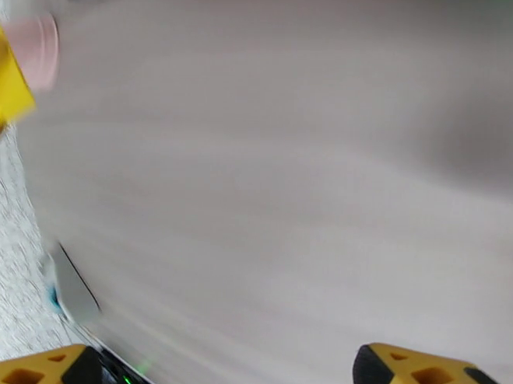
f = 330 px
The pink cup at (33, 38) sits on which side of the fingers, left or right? Left, judging by the image.
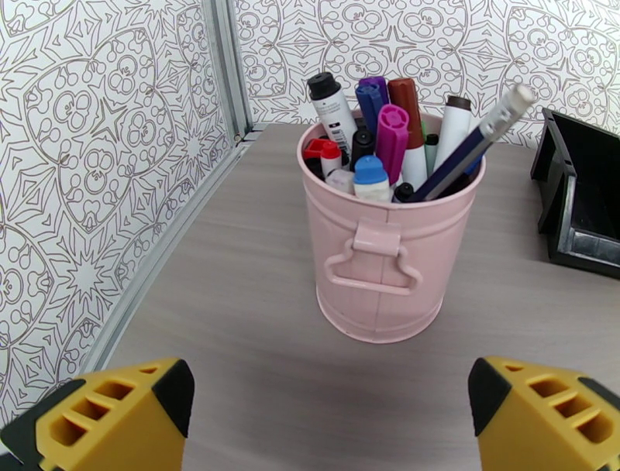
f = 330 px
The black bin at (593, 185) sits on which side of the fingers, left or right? Right, judging by the image.
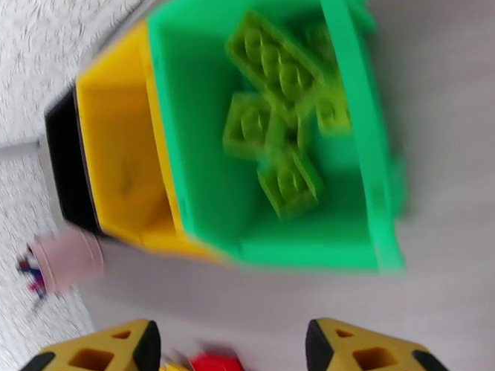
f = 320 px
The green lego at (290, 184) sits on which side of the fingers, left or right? Right, judging by the image.
